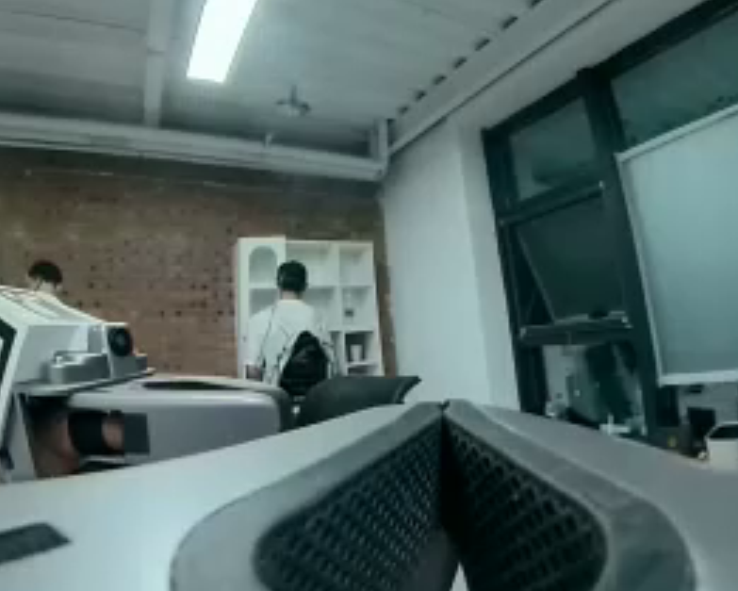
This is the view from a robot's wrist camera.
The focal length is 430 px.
### Of point (705, 298) and point (173, 287), which one is farther from the camera?
point (173, 287)

### Distance of point (527, 255) from the lens (metres)? Roughly is fine.
around 2.8 metres

### Depth to point (357, 332), please. Use metres. Roughly is fine.
around 3.2 metres

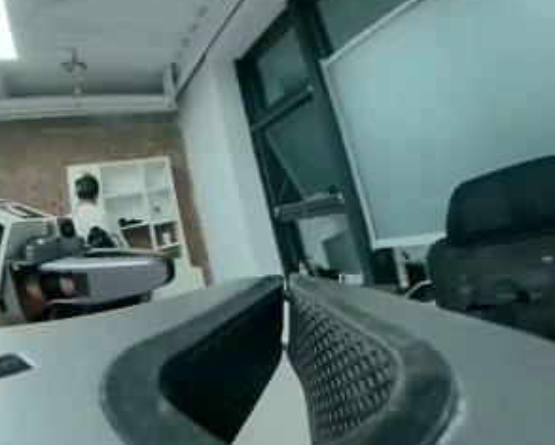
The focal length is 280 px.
### Of point (173, 42) and point (444, 25), which one is farther from the camera?
point (173, 42)

### Distance of point (74, 160) from the lens (metres)? Roughly is fine.
around 2.6 metres

### Depth to point (143, 258), please. Use metres. Roughly is fine.
around 0.2 metres

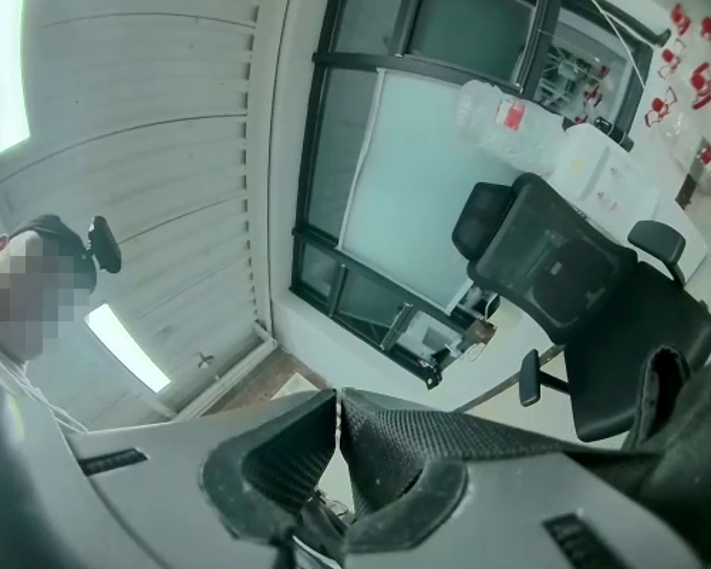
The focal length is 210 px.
### Of point (177, 239) and point (232, 234), which one is farther from the camera?
point (232, 234)

### Distance of point (317, 380) from the lens (metres)? Roughly is fine.
around 3.1 metres

### Depth to point (360, 108), please. Use metres. Roughly is fine.
around 1.5 metres

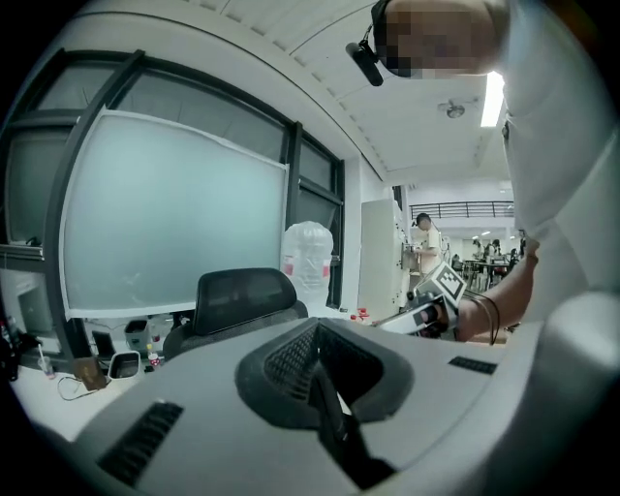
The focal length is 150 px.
### Of point (232, 169) and point (322, 125), which one is farther from the camera?
point (322, 125)

### Distance of point (373, 190) from the lens (metres)? Roughly is fine.
around 2.3 metres

### Depth to point (229, 127), please. Use metres. Roughly is fine.
around 1.0 metres

